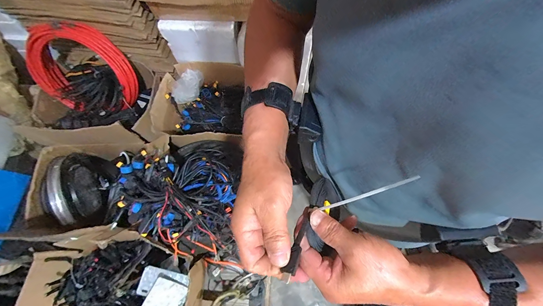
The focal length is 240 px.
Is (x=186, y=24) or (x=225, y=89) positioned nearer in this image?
(x=186, y=24)

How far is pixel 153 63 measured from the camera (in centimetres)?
103.5

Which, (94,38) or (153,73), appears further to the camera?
(153,73)

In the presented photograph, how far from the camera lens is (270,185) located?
0.234 meters

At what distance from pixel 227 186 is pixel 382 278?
0.560 m

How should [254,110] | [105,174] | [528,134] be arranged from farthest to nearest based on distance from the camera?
[105,174]
[254,110]
[528,134]

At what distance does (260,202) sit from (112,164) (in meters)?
1.030

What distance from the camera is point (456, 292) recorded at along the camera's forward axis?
8.44 inches

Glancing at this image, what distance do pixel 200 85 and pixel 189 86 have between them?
51 millimetres

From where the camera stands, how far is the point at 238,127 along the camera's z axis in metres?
1.073

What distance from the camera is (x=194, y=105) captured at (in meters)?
1.109

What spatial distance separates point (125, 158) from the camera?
3.432 feet

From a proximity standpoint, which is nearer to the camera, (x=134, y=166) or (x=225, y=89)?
(x=134, y=166)

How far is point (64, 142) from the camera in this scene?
0.921m

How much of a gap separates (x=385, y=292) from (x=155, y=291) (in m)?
0.835

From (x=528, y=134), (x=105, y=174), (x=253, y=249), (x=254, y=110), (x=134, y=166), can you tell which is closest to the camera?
(x=528, y=134)

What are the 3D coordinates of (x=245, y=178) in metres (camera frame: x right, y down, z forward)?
(-0.028, 0.027, 0.250)

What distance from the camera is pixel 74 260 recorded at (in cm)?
91.0

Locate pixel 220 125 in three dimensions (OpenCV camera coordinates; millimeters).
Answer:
(-235, -126, 1087)

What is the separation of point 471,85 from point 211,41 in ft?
2.987

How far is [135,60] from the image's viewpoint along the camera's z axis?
1.034 m

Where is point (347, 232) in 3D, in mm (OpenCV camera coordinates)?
(78, 82, 244)

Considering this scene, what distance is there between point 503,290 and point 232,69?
109.6 centimetres
